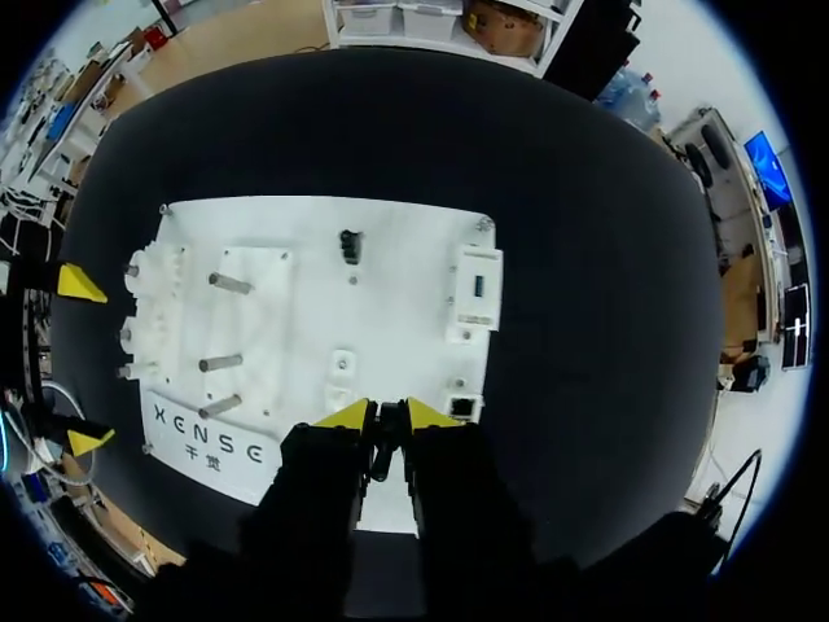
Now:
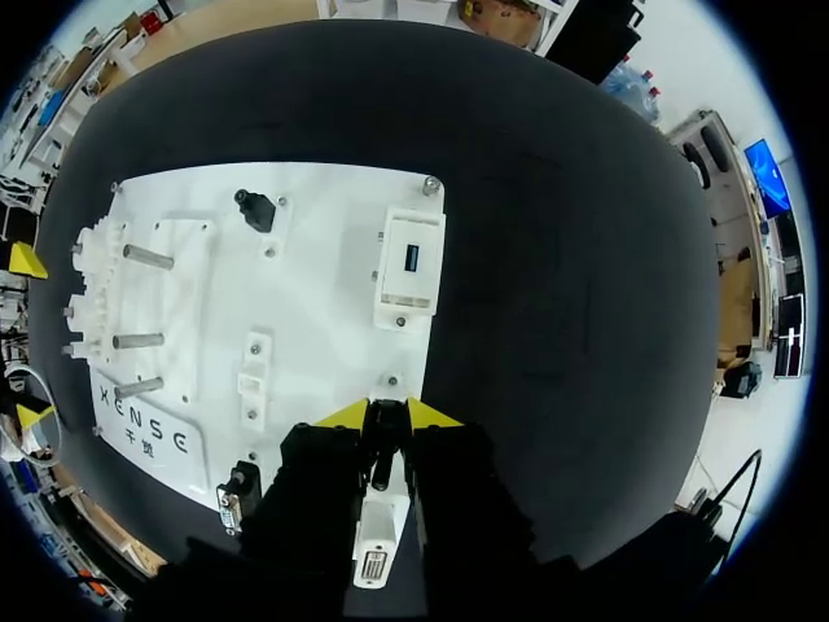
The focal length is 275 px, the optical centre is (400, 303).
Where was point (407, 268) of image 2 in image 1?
[476, 294]
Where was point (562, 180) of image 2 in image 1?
[584, 209]
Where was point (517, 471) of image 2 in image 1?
[555, 457]
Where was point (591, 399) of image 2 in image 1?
[613, 394]
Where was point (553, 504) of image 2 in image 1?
[584, 488]
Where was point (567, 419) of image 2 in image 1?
[594, 411]
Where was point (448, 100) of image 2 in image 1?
[488, 140]
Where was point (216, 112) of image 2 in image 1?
[271, 143]
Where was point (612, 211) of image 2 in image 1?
[625, 232]
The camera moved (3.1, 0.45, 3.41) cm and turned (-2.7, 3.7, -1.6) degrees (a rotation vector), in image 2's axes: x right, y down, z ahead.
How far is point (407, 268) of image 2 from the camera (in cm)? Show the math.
Same point in image 1: (476, 294)
Lens distortion: small
With the camera's turn undone = (476, 294) rotated by (2.7, -3.7, 1.6) degrees = (458, 283)
Disparity in x = 458 − 407 = 51 px
Pixels from centre = 458 − 400 = 58 px
Depth = (focal length × move right − pixels from centre × move ahead) ÷ disparity = (275 × 3.1 − 58 × 3.41) ÷ 51 = (852.5 − 197.78) ÷ 51 = 654.72 ÷ 51 = 12.8 cm
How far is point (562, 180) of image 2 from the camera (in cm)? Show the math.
Same point in image 1: (584, 209)
Lens distortion: too large to triangulate
Depth ≈ 16.8 cm
